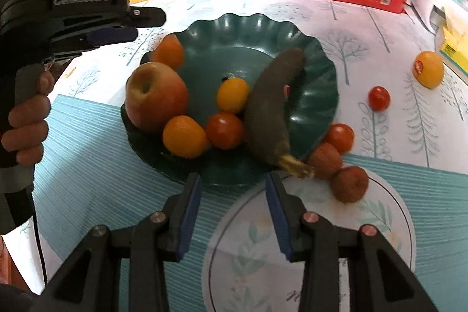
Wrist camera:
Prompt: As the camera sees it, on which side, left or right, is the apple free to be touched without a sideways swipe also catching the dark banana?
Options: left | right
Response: left

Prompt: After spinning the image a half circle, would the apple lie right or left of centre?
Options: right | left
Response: right

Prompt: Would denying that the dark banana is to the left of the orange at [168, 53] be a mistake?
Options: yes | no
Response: no

